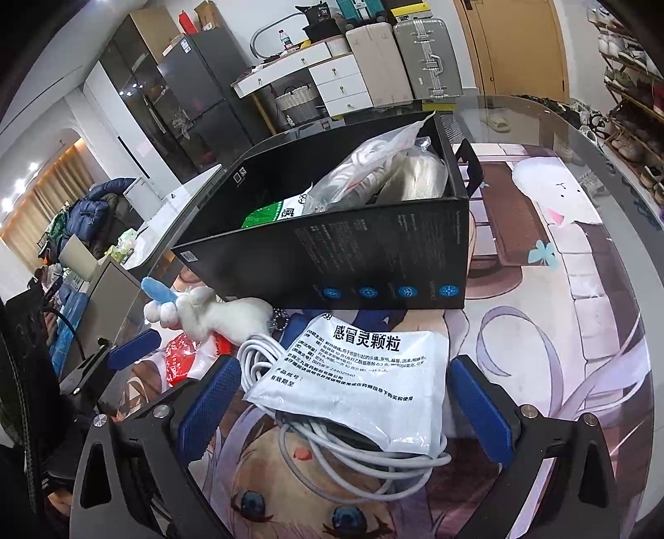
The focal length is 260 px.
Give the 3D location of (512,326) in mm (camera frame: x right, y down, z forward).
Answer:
(91, 21, 115)

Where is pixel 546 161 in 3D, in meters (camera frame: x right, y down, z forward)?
(0.213, -0.133, 0.180)

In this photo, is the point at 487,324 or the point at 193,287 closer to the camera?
the point at 487,324

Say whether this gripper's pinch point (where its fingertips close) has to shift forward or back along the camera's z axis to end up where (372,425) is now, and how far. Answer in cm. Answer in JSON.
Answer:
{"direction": "back", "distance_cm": 4.7}

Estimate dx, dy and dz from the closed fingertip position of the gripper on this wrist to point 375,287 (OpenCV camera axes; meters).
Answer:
(0.015, -0.036, 0.004)

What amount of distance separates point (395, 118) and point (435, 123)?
3.7cm

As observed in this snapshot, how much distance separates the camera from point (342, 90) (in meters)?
1.415

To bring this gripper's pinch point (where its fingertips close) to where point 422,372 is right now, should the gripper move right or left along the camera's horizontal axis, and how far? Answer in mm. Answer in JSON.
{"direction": "right", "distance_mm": 32}

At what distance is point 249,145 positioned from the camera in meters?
1.880

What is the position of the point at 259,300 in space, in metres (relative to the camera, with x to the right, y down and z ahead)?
(-0.057, 0.009, 0.164)

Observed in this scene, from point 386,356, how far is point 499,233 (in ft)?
0.394

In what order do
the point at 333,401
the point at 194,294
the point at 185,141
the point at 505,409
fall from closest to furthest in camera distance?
the point at 505,409, the point at 333,401, the point at 194,294, the point at 185,141

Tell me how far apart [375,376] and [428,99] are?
1790 millimetres

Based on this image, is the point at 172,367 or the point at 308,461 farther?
the point at 172,367

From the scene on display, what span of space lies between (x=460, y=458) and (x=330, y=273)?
0.112 meters

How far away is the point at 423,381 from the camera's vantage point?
97 millimetres

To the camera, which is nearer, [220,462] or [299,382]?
[299,382]

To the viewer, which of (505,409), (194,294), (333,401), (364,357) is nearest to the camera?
(505,409)

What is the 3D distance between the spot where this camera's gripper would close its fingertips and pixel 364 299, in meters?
0.035

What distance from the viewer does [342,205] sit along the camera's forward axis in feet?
0.317

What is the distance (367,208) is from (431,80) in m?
1.788

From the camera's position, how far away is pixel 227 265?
14.3 cm

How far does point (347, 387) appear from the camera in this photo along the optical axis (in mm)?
99

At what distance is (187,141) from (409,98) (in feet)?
7.136

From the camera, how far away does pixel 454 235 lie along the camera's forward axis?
93mm

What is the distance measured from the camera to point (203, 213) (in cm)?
16.7

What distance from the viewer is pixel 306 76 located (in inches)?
60.25
